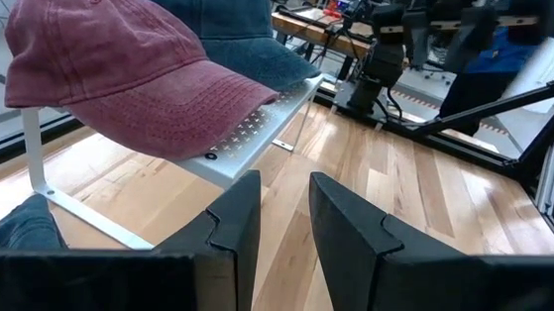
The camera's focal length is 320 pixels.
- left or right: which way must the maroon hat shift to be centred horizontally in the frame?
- Right.
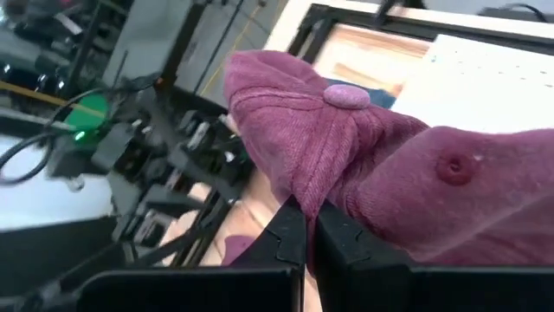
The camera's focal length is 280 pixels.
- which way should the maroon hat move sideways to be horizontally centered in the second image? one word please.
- Left.
